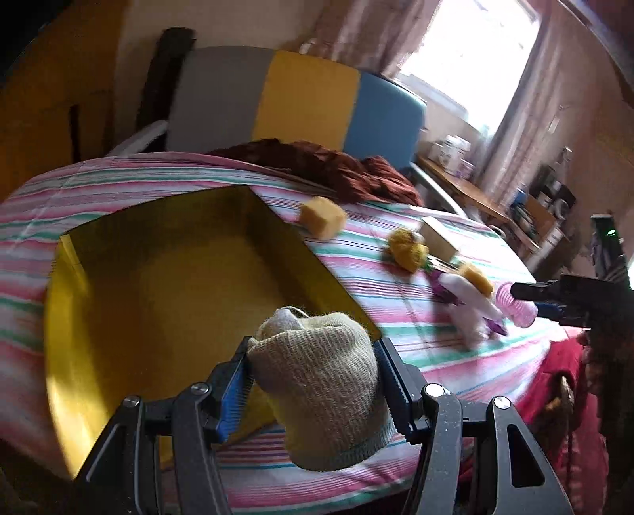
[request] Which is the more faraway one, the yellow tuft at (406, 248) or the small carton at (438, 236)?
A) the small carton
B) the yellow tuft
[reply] A) the small carton
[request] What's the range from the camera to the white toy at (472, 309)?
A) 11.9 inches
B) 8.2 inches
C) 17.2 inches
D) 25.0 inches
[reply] A) 11.9 inches
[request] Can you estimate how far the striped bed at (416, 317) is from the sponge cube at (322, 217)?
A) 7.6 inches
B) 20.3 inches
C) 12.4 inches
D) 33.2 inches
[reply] A) 7.6 inches
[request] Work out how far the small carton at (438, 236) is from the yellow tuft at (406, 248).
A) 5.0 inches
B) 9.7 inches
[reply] A) 5.0 inches
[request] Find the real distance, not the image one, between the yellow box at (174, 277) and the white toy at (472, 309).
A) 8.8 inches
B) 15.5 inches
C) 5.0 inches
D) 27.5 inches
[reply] B) 15.5 inches
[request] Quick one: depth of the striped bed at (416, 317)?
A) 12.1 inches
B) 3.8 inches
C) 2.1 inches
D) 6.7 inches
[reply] A) 12.1 inches
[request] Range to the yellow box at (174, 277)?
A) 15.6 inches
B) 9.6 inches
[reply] B) 9.6 inches
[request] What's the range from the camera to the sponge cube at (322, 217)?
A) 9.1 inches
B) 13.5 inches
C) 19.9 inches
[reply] B) 13.5 inches
